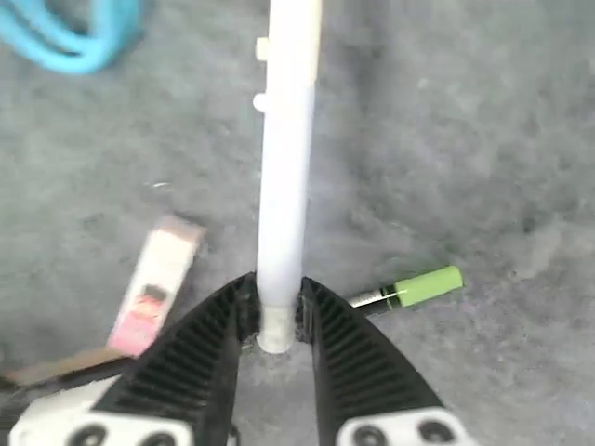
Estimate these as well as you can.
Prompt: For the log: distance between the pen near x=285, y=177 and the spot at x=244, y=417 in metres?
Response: 0.140

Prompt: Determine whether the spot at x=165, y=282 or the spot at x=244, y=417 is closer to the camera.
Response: spot at x=165, y=282

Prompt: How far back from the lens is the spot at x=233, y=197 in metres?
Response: 0.163

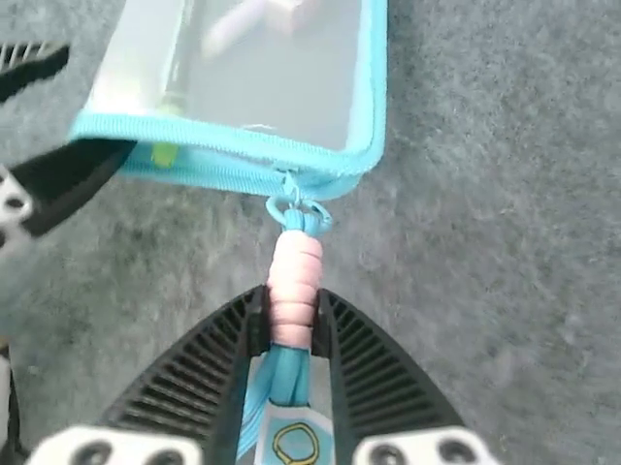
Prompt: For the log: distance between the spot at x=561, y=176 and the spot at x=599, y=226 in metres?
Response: 0.041

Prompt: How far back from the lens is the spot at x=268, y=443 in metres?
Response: 0.125

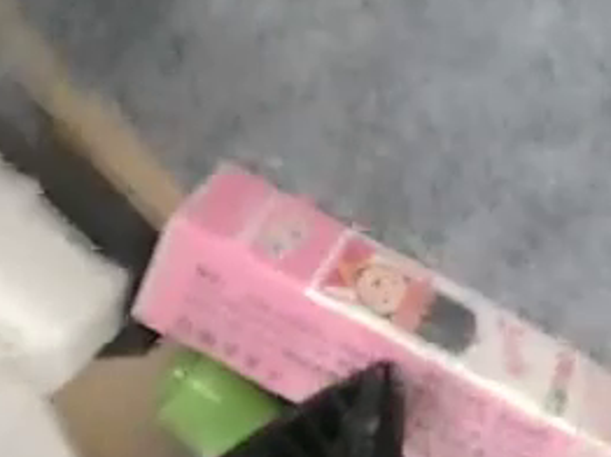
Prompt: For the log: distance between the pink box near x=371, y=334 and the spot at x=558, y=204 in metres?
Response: 0.026

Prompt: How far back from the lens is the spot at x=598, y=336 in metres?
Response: 0.122

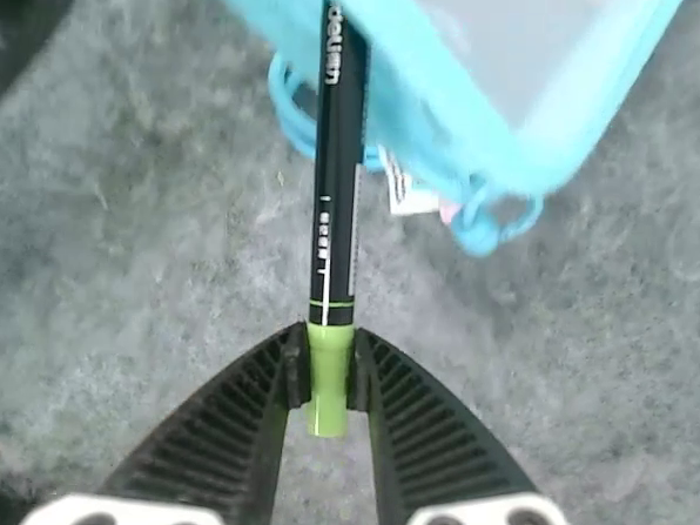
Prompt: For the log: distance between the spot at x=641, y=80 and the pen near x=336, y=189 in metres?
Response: 0.148

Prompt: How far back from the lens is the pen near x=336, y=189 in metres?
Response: 0.119

